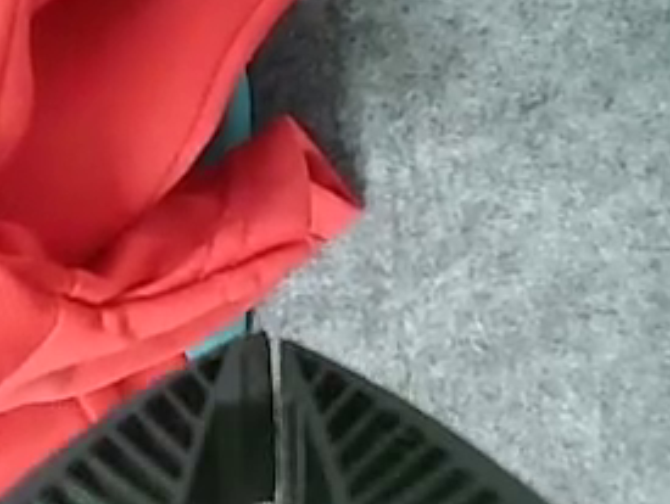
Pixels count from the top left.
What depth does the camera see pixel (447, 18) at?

~264 mm

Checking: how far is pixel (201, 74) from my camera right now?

~182 mm

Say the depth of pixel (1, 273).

~148 mm

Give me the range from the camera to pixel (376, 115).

~270 mm

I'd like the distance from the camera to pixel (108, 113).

~176 mm

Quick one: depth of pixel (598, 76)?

~257 mm

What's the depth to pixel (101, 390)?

~232 mm

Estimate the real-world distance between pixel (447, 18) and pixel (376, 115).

~29 mm

